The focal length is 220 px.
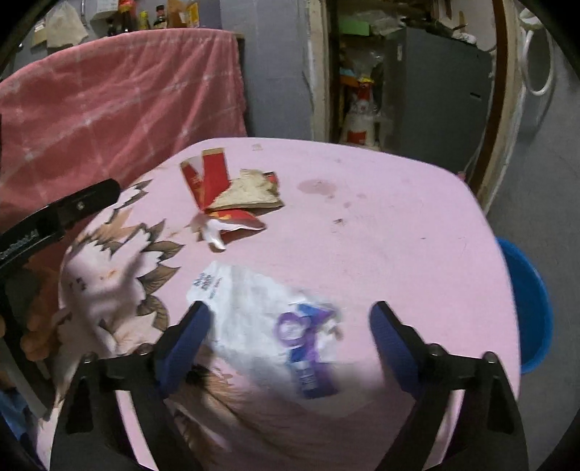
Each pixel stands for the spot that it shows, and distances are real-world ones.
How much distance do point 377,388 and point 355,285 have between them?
0.065m

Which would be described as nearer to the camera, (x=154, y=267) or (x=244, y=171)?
(x=154, y=267)

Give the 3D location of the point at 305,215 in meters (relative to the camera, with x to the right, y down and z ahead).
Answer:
(0.015, -0.022, 0.185)

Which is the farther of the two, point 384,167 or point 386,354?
point 384,167

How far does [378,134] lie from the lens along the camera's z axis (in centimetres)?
136.7

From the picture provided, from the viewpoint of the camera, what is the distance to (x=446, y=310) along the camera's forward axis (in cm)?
11.1

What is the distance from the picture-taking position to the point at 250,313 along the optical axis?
122mm

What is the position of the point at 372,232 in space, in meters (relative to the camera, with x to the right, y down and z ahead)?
(0.066, -0.008, 0.167)

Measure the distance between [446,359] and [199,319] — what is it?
105 mm

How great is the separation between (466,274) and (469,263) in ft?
0.047

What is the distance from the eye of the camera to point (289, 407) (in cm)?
8.2

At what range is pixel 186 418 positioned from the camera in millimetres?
77

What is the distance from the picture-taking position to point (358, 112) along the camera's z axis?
4.327 ft

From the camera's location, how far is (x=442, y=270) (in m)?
0.133

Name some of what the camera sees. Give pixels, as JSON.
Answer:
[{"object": "blue bin", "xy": [529, 304]}]

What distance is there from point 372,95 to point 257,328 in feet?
5.481

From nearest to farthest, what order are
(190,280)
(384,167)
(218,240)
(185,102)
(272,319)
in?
(272,319) < (190,280) < (218,240) < (384,167) < (185,102)

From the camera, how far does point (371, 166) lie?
0.802 ft
